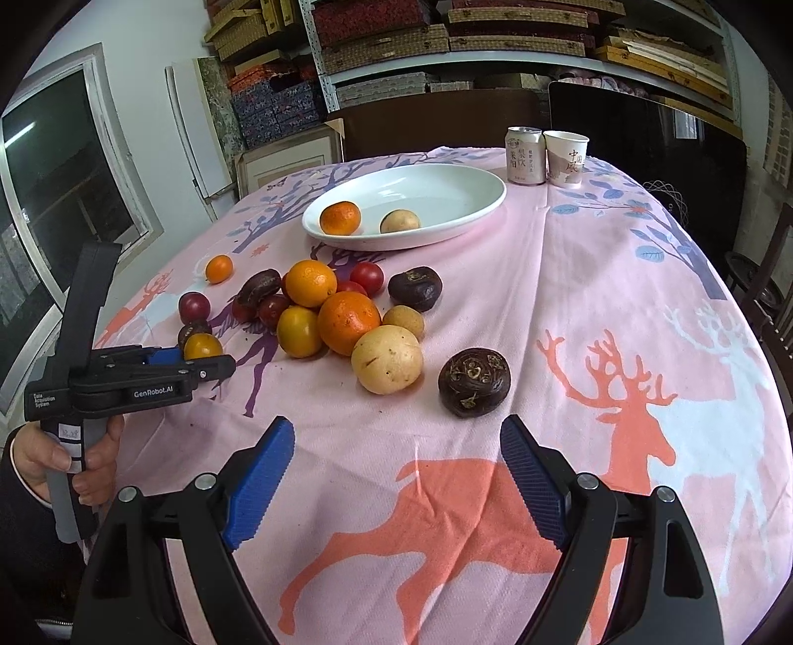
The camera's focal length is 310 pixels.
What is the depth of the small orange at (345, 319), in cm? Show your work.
Physical span ≈ 4.2 cm
Edges: (324, 342), (367, 297)
Span in pixels = sqrt((367 - 324)^2 + (342 - 297)^2) = 62 px
Distance = focal length * physical span / span in pixels = 310 * 4.2 / 62 = 21.0 cm
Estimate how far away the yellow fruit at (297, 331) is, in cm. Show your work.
Physical span ≈ 3.8 cm
Edges: (293, 305), (302, 357)
Span in pixels = sqrt((302 - 293)^2 + (357 - 305)^2) = 53 px
Distance = focal length * physical span / span in pixels = 310 * 3.8 / 53 = 22.2 cm
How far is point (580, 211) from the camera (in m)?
0.313
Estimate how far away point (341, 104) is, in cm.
106.4
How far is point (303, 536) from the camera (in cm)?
13.2
